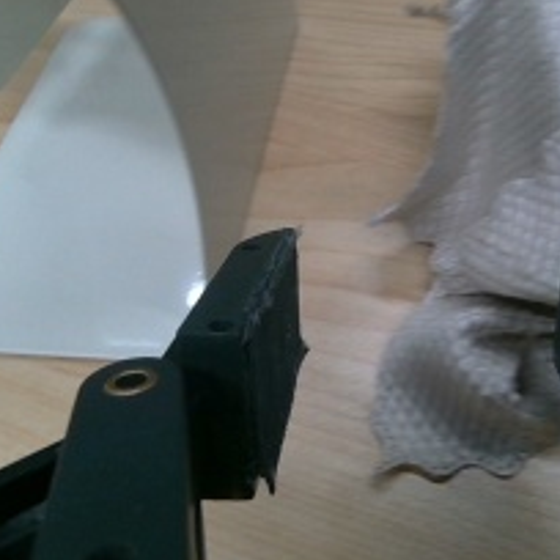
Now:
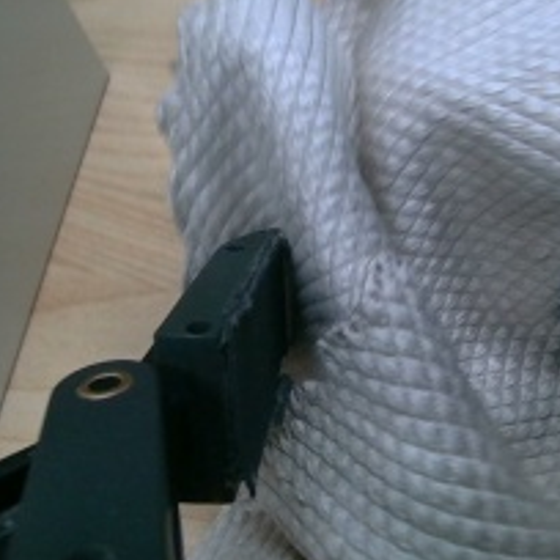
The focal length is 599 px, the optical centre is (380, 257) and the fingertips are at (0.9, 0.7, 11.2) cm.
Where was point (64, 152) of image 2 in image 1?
[270, 73]
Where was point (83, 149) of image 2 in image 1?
[283, 72]
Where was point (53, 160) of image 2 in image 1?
[263, 78]
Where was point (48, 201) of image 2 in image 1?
[258, 106]
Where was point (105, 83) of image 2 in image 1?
[296, 30]
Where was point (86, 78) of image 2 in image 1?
[284, 25]
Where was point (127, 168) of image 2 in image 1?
[319, 84]
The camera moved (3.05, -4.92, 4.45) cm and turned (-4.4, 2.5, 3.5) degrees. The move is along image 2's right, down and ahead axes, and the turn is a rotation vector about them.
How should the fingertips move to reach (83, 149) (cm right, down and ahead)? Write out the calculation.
Match in image 1: (283, 72)
Lens distortion: small
With the camera's turn undone = (283, 72) rotated by (4.4, -2.5, -3.5) degrees = (240, 26)
Parallax in x = 240 − 83 = 157 px
Pixels from centre = 240 − 380 = -140 px
Depth = (focal length × move right − pixels from centre × move ahead) / parallax = (599 × 3.05 − (-140) × 4.45) / 157 = (1826.95 − (-623)) / 157 = 2449.95 / 157 = 15.6 cm
Right of the camera = (x − centre x) × depth / focal length = (83 − 380) × 15.6 / 599 = -7.7 cm
Down from the camera = (y − centre y) × depth / focal length = (149 − 257) × 15.6 / 599 = -2.8 cm
Offset = (right, down, depth) − fingertips = (-7.7, -2.8, 15.6) − (0.9, 0.7, 11.2) = (-8.6, -3.5, 4.4) cm
Between the fingers? no
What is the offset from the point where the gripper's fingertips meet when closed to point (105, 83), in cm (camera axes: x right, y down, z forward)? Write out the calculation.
Match in image 1: (296, 30)
Lens distortion: small
With the camera's turn undone = (296, 30) rotated by (4.4, -2.5, -3.5) degrees = (250, -20)
Parallax in x = 250 − 105 = 145 px
Pixels from centre = 250 − 380 = -130 px
Depth = (focal length × move right − pixels from centre × move ahead) / parallax = (599 × 3.05 − (-130) × 4.45) / 145 = (1826.95 − (-578.5)) / 145 = 2405.45 / 145 = 16.6 cm
Right of the camera = (x − centre x) × depth / focal length = (105 − 380) × 16.6 / 599 = -7.6 cm
Down from the camera = (y − centre y) × depth / focal length = (83 − 257) × 16.6 / 599 = -4.8 cm
Offset = (right, down, depth) − fingertips = (-7.6, -4.8, 16.6) − (0.9, 0.7, 11.2) = (-8.5, -5.5, 5.4) cm
Between the fingers? no
